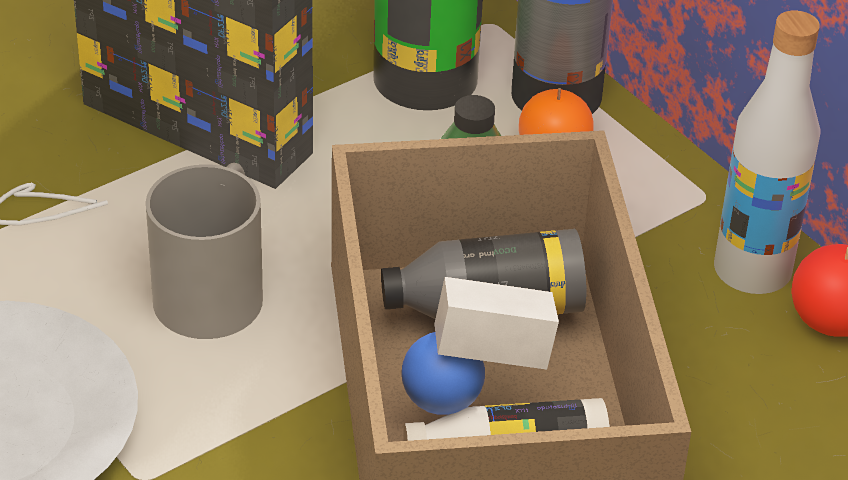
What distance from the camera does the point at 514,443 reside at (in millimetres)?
1347

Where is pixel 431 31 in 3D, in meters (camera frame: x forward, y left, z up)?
(1.727, -0.006, 0.167)

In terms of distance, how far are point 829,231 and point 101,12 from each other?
0.737 meters

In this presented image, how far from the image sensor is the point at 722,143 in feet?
6.937

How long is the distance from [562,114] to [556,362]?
23.1 cm

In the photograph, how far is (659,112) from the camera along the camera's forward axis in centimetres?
218.3

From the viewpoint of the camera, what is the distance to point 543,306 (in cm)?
144.1

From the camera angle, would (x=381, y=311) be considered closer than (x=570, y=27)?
Yes

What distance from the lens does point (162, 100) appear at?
1.713m

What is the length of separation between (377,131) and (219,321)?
10.50 inches

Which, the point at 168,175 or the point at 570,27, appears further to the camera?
the point at 570,27

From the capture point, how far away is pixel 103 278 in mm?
1620

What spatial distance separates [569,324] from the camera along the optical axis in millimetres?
1595

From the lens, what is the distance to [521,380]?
155.1cm

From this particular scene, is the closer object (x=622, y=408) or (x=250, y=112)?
(x=622, y=408)

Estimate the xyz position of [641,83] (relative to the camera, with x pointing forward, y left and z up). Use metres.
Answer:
(2.190, -0.221, 0.159)

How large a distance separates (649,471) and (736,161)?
0.292 metres

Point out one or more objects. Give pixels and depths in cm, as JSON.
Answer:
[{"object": "bottle", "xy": [771, 166], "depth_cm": 154.8}, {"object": "mug", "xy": [211, 267], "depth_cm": 152.9}]
